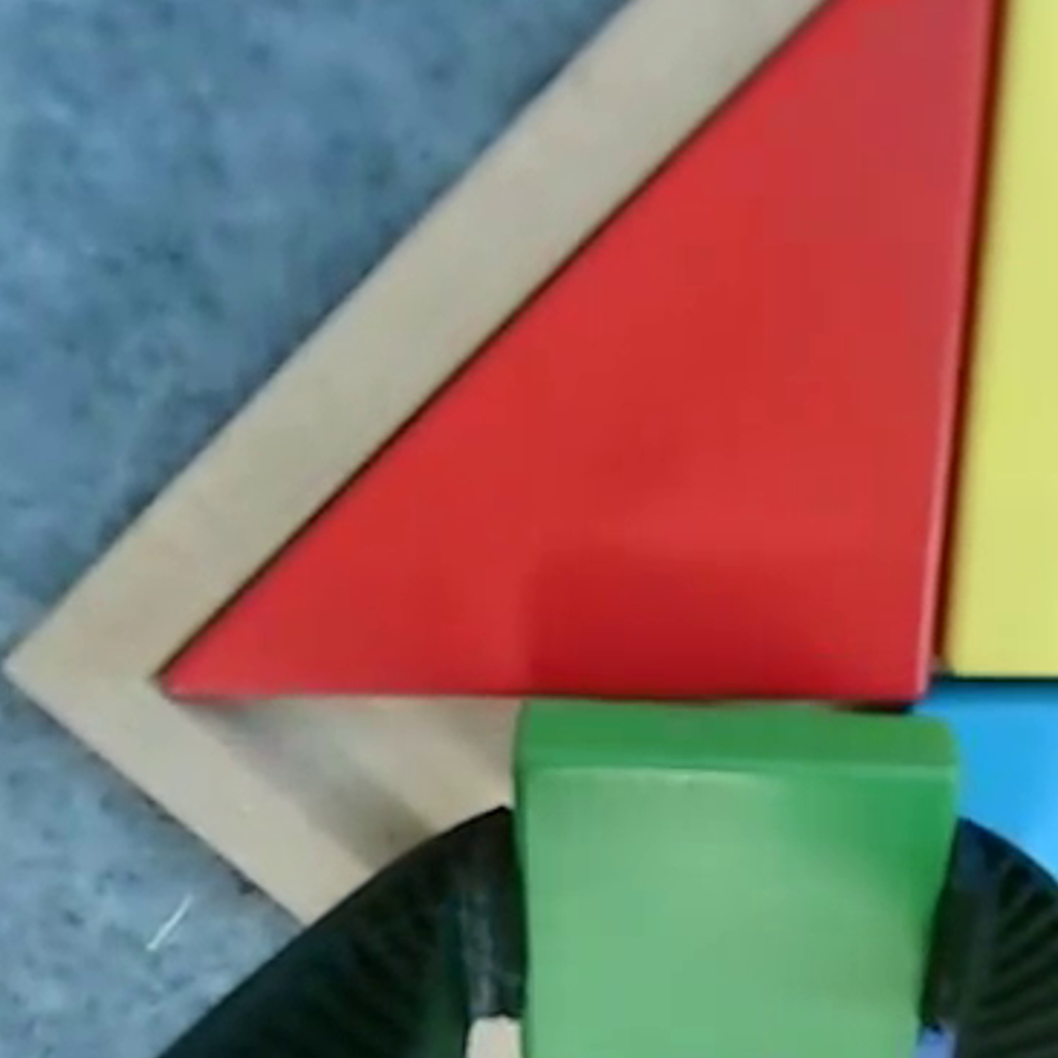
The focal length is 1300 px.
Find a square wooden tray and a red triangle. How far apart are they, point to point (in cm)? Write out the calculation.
Square wooden tray: at (307, 787), depth ≈ 11.9 cm
Red triangle: at (672, 495), depth ≈ 10.8 cm
Difference in the image plane ≈ 4.2 cm
Depth difference = 11.9 - 10.8 = 1.1 cm
Straight-line distance = √(difference in the image plane² + depth difference²) = √(4.2² + 1.1²) = 4.3 cm
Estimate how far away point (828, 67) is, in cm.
9.6
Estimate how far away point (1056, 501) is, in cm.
10.9
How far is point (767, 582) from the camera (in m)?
0.11
